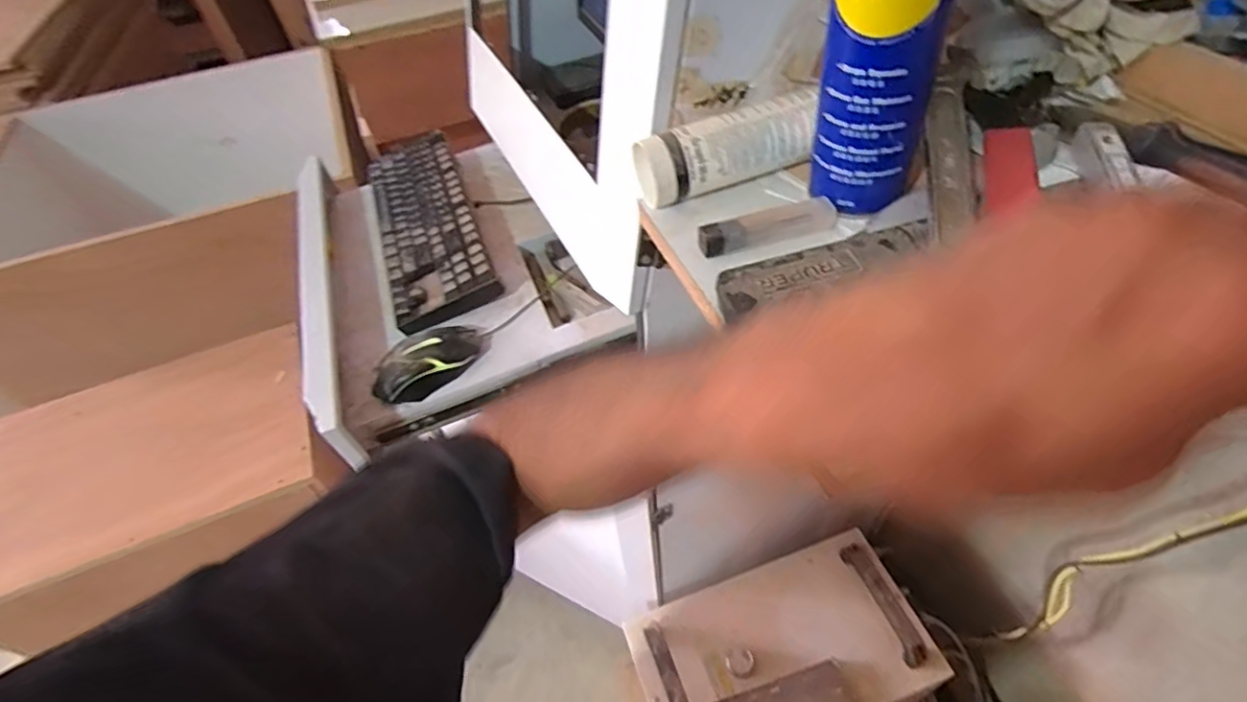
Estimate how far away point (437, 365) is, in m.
0.588
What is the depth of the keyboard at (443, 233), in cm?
74.7
